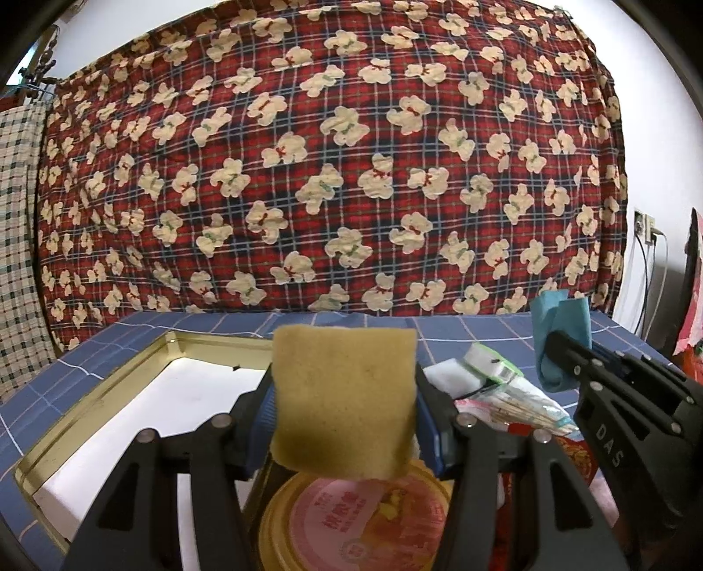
The spot at pixel (564, 312) lies at roughly 0.13 metres from the camera.
Comparing the spot at pixel (268, 517) with the spot at pixel (318, 320), the nearer to the camera is the spot at pixel (268, 517).
The direct distance between the spot at pixel (328, 92) and the spot at pixel (268, 517) works out to 0.52 metres.
Straight-line distance, the spot at pixel (318, 320) to the spot at pixel (288, 226): 0.17 metres.
Of the spot at pixel (328, 92) and the spot at pixel (273, 448), the one sitting further away is the spot at pixel (328, 92).
The spot at pixel (288, 226) is at a depth of 0.43 metres.
The z-distance from the camera to the spot at pixel (363, 244) is 0.45 metres.
The distance separating the spot at pixel (363, 244) and the spot at pixel (273, 448) is roughly 0.39 metres.
